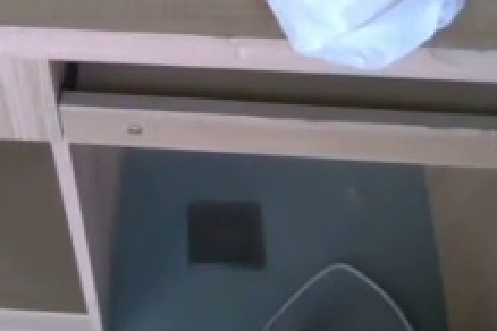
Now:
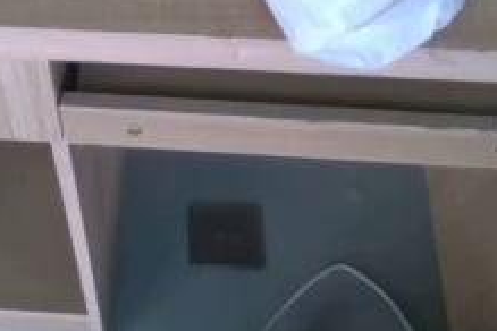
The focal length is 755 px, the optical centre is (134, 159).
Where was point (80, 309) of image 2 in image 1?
[80, 308]
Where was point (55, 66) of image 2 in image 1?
[55, 66]
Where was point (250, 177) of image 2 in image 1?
[250, 177]
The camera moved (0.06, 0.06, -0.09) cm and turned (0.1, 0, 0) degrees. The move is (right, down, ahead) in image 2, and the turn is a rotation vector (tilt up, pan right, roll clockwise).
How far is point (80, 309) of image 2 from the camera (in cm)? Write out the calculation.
Match in image 1: (80, 308)
Lens distortion: small
Without the rotation = (80, 308) rotated by (-0.1, 0, 0) degrees = (80, 309)
Shift in x = 80 - 80 = 0 px, too small to triangulate
Depth ≈ 94.9 cm
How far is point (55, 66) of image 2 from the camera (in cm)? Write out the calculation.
Match in image 1: (55, 66)
Lens distortion: small
Without the rotation = (55, 66) rotated by (-0.1, 0, 0) degrees = (55, 67)
Shift in y = 67 - 66 = 1 px, too small to triangulate
Depth ≈ 51.1 cm
